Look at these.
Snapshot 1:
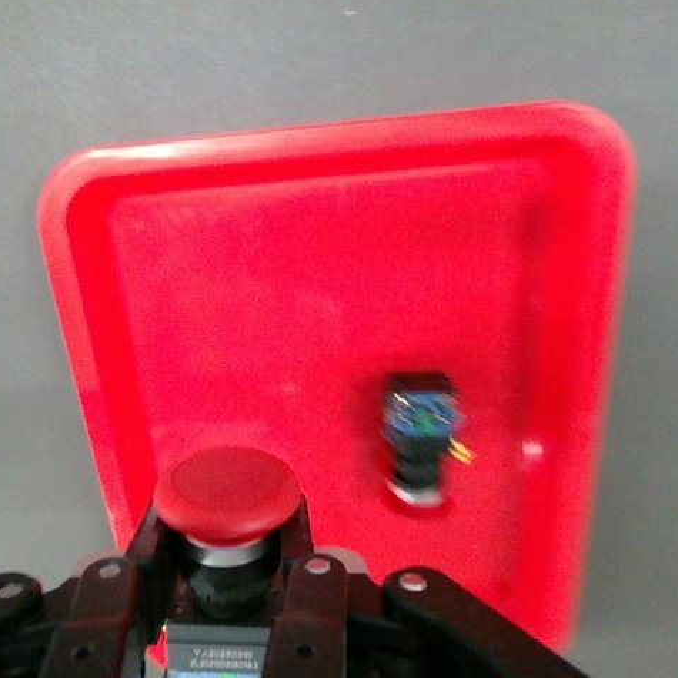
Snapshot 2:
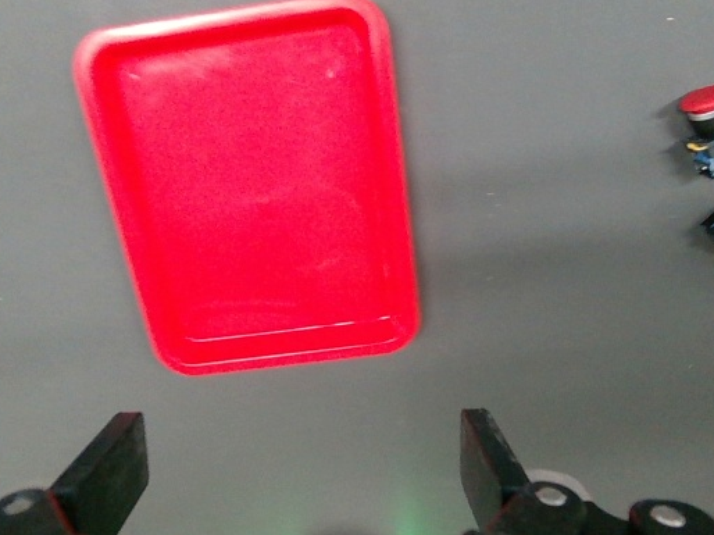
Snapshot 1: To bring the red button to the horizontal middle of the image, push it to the right.
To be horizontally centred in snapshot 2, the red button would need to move left.
